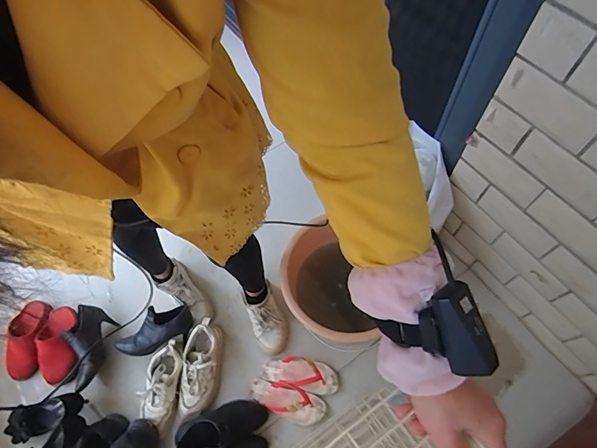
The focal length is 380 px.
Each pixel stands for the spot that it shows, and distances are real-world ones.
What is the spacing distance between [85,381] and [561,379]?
4.696 feet

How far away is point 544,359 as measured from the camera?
1.172 metres

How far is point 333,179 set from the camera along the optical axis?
304 mm

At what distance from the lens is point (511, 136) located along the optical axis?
867 mm

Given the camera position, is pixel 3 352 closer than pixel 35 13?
No

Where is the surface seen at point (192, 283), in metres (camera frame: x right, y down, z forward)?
(-0.360, 0.203, 1.298)

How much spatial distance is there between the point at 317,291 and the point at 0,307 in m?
1.006

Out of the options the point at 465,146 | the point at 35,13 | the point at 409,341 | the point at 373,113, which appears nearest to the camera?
the point at 35,13

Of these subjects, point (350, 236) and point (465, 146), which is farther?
point (465, 146)

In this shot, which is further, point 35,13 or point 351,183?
point 351,183

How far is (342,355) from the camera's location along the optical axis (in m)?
1.172

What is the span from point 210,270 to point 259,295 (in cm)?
27.6

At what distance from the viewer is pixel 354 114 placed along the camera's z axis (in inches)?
10.38

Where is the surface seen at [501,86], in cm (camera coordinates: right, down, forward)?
(43.6, -29.5, 81.4)

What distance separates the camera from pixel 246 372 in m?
1.172

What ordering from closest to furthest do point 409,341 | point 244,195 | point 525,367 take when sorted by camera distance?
point 409,341
point 244,195
point 525,367

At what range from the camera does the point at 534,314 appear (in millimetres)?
1167

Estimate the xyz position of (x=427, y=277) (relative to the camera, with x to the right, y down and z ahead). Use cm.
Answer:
(10.5, 4.4, 31.0)

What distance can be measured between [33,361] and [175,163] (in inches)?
42.69

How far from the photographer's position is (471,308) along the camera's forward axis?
0.978ft

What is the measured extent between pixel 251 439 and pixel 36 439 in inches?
24.46

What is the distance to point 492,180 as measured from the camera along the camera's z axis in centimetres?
99.5

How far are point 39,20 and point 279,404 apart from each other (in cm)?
111.4
